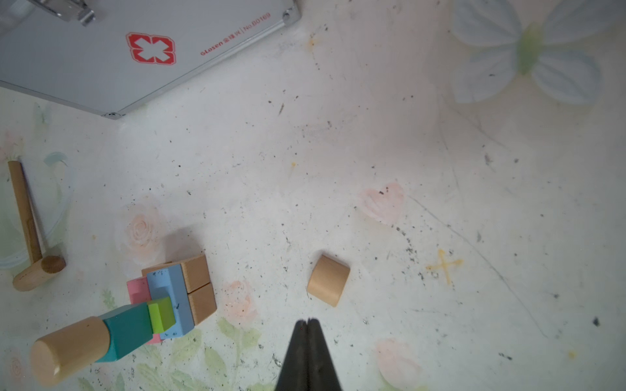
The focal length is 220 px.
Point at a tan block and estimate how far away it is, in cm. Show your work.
Location: (329, 276)
Edges: (312, 273), (343, 288)
Size in the image = sqrt((343 - 312)**2 + (288 - 273)**2) = 34 px
Actual size ~ 2.9 cm
Depth = focal length * actual size / size in the image = 220 * 2.9 / 34 = 18.8 cm
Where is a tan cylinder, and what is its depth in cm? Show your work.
Location: (75, 346)
Edges: (60, 329), (80, 369)
Size in the image = sqrt((80 - 60)**2 + (369 - 329)**2) = 45 px
Actual size ~ 2.8 cm
Depth = focal length * actual size / size in the image = 220 * 2.8 / 45 = 13.7 cm
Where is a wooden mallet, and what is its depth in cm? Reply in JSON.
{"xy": [46, 270], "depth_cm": 29.5}
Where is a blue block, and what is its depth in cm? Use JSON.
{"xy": [166, 281], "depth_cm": 20.1}
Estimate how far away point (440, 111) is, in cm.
17.0
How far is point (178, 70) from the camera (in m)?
0.22
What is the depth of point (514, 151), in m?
0.16
